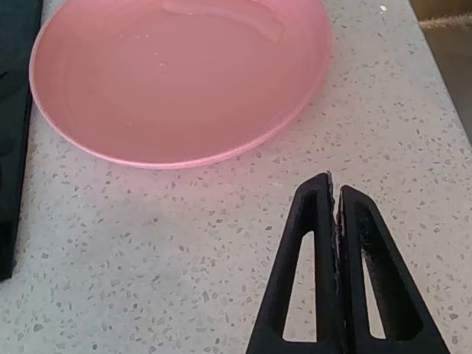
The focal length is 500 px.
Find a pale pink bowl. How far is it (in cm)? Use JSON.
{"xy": [180, 56], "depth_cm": 35.9}
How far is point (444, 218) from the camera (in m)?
0.283
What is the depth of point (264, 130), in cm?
30.2
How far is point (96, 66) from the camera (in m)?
0.348
